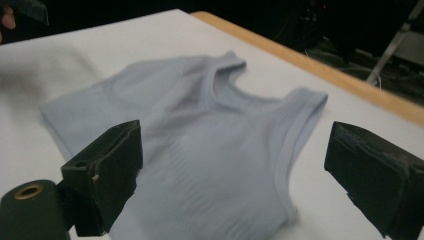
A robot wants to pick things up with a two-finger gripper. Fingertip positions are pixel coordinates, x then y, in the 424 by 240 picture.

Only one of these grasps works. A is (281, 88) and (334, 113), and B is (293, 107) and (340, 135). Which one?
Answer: A

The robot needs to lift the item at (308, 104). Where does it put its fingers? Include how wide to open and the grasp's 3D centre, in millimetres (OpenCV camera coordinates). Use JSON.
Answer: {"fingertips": [[283, 88], [322, 121]], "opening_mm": 82, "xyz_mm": [136, -24, 328]}

